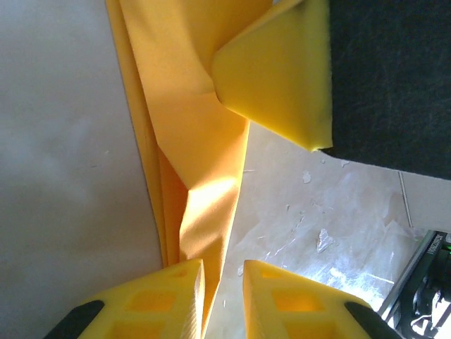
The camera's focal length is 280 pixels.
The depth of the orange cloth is 0.09m.
